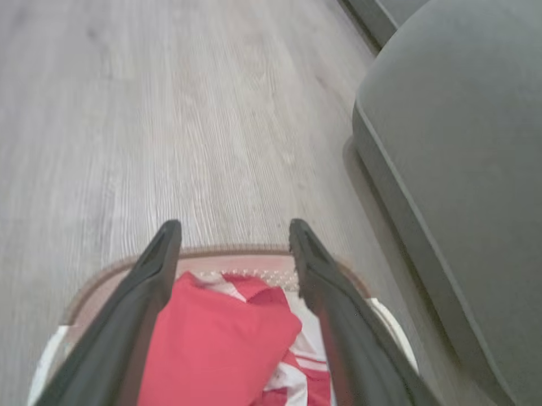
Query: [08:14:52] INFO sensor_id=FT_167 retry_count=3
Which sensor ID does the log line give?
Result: FT_167
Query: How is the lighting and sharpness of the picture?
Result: The light is soft and even, and the picture is a little hazy and blurry.
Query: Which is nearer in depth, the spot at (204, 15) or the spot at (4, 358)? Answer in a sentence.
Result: The spot at (4, 358) sits closer.
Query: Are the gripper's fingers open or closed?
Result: Open
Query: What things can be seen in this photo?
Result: Basket, red and white fabric, grey sofa, wood-look floor, gripper fingers
